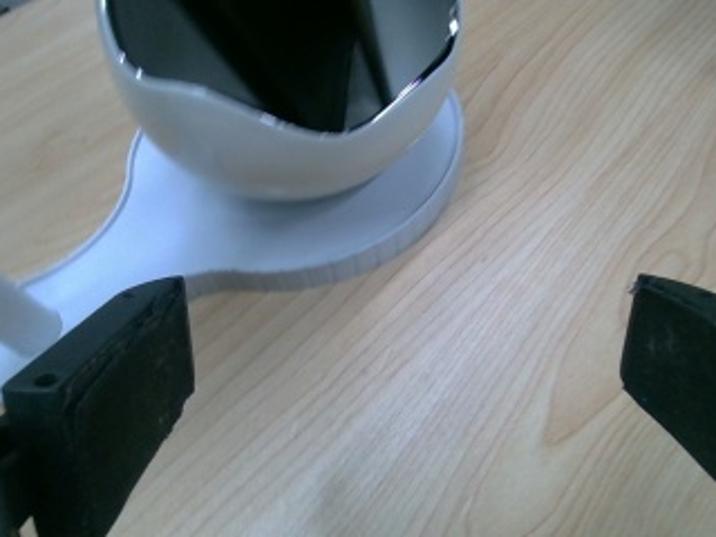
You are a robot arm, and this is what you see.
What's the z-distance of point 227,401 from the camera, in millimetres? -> 186 mm
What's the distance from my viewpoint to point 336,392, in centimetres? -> 18.4 cm
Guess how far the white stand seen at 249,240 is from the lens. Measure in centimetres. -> 21.1 cm
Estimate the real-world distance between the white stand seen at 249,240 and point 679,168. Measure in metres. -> 0.198 m
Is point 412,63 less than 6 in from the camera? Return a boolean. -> false
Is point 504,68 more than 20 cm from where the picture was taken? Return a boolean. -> true
